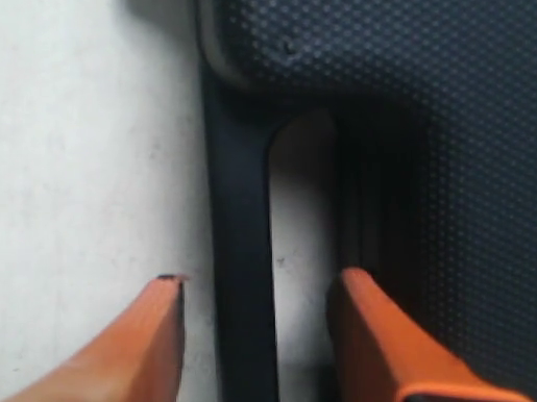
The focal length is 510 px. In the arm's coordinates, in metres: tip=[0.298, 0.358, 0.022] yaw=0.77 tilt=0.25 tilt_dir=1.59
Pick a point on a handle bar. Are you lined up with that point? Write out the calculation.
Handle bar: at (240, 206)
Spot straight below the gripper: (262, 308)
Error right in the picture ≈ -0.007 m
Error up in the picture ≈ 0.025 m
Picture right, in the arm's axes = (cos(yaw), sin(yaw)) = (cos(0.77), sin(0.77)) = (0.718, 0.696)
Picture up, in the arm's axes = (-sin(yaw), cos(yaw)) = (-0.696, 0.718)
Move = error right * picture right + error up * picture up = -0.007 * (0.718, 0.696) + 0.025 * (-0.696, 0.718) = (-0.022, 0.013) m
New position = tip + move = (0.298, 0.358) + (-0.022, 0.013) = (0.276, 0.371) m
Length of the move = sqrt((-0.022)^2 + 0.013^2) = 0.026 m
Lined up (within 0.02 m)? 0.026 >= 0.02, so no
